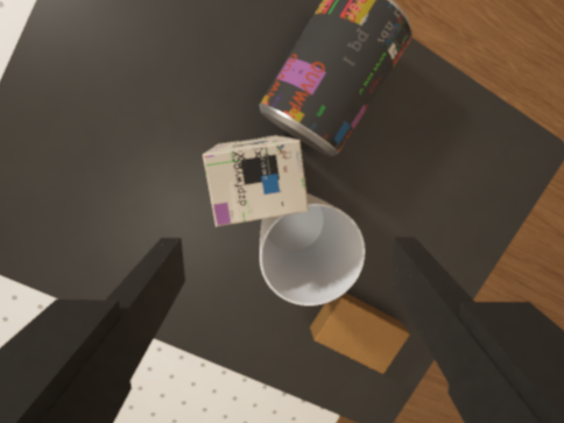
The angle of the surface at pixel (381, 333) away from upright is 90°.
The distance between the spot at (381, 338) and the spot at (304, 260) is 0.117 metres.
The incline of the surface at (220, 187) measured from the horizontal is 0°.
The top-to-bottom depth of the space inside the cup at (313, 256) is 0.085 metres.
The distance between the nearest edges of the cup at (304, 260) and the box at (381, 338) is 0.052 metres.
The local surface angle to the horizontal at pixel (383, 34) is 16°.
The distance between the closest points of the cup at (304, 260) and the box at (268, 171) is 0.005 metres.
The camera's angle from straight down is 16°.
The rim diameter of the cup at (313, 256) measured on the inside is 0.071 metres.
